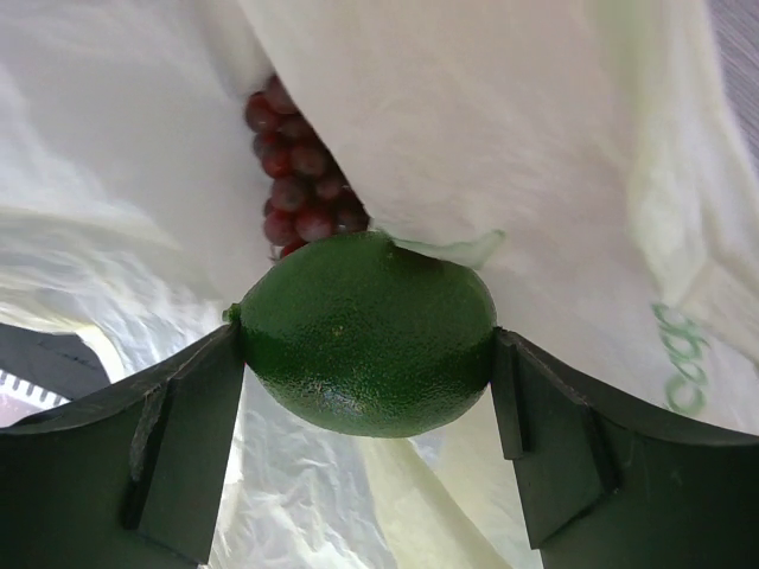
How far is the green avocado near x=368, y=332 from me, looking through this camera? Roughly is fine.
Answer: 0.12 metres or so.
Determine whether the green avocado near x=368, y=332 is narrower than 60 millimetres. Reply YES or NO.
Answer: NO
